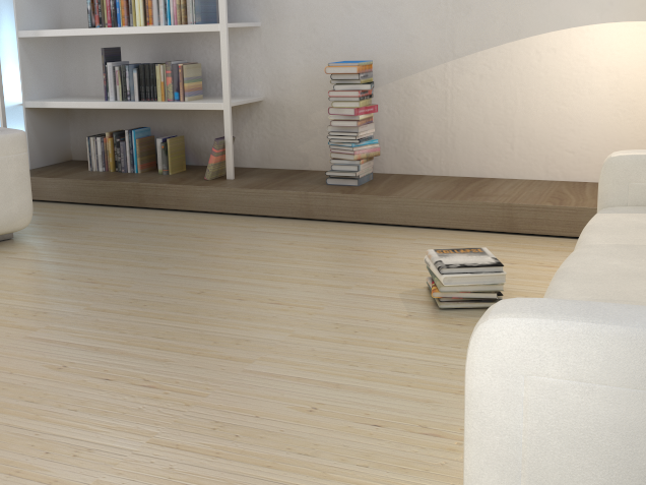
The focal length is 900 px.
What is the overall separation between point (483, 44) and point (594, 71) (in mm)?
625

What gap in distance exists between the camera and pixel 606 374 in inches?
61.7

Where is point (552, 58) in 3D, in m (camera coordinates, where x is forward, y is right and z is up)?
(5.04, 1.26, 1.02)

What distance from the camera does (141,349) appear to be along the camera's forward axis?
309 cm

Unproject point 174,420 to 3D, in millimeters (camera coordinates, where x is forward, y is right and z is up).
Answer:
(2530, -420, -501)

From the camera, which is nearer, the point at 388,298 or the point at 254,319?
the point at 254,319

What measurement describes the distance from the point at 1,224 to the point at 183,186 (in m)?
1.14

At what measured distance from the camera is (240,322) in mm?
3350

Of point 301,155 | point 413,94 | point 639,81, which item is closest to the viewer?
point 639,81

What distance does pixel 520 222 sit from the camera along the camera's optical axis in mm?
4596

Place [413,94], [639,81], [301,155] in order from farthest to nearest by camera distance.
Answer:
1. [301,155]
2. [413,94]
3. [639,81]

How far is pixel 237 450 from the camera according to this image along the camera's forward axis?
235 centimetres

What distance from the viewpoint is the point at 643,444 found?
5.16ft

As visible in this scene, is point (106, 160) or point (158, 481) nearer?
point (158, 481)

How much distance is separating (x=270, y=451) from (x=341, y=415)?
29cm

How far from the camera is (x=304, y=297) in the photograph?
365 centimetres

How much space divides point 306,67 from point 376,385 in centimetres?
326

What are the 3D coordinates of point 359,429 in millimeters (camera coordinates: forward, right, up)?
(2463, 97, -507)

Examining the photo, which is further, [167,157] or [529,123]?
[167,157]

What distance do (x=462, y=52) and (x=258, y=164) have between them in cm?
152

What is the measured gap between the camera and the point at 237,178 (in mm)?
5520

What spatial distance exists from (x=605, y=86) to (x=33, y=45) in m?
3.69

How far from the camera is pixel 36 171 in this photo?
5999 millimetres
